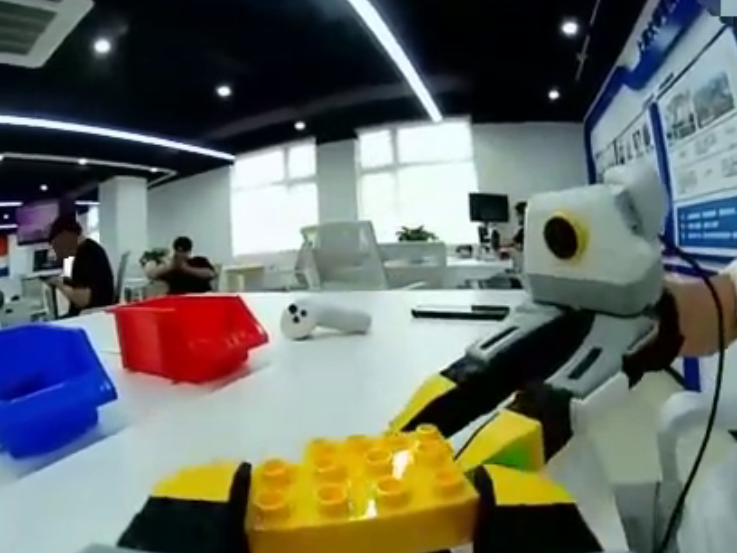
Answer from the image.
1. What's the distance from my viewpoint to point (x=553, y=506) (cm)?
7.2
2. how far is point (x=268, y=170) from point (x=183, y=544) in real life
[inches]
232.3
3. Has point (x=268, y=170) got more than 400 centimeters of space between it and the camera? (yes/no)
Yes
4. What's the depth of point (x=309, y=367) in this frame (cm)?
40.4
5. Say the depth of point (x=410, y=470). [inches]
4.1
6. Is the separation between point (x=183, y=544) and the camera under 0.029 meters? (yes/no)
No
